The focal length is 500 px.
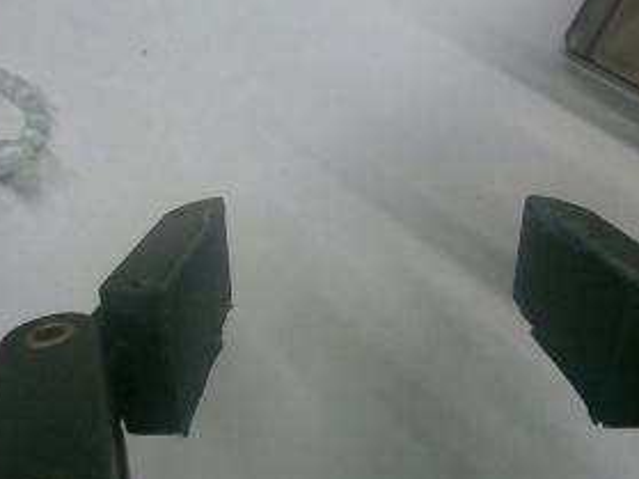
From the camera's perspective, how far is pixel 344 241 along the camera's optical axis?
13.3 centimetres

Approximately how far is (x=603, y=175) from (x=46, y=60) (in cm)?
17.7

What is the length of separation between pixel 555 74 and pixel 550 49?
12 mm

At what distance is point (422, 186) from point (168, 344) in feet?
0.31

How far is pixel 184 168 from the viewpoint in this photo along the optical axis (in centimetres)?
14.3

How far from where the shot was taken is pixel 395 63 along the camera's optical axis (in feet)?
0.54

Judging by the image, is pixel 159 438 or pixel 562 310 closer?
pixel 562 310

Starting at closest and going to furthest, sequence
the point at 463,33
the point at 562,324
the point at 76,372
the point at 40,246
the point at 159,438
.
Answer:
the point at 76,372
the point at 562,324
the point at 159,438
the point at 40,246
the point at 463,33

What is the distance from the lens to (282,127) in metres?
0.15

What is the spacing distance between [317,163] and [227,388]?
0.07 m

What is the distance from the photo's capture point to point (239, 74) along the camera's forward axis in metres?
0.16

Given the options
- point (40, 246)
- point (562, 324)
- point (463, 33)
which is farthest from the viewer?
point (463, 33)

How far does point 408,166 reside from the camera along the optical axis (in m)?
0.14

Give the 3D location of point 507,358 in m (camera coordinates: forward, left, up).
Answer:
(0.119, -0.046, -0.029)

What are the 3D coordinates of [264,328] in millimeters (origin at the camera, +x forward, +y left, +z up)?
(121, 13, -22)

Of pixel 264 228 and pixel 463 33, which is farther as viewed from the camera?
pixel 463 33

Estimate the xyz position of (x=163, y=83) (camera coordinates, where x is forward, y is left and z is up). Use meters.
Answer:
(0.158, 0.049, 0.049)

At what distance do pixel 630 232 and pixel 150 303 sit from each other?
131 mm

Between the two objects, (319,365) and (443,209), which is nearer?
(319,365)

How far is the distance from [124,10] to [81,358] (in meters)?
0.15

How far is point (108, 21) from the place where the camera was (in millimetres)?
170

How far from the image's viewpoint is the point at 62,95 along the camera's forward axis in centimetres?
15.4

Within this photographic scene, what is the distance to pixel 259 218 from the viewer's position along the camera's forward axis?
13.6 centimetres
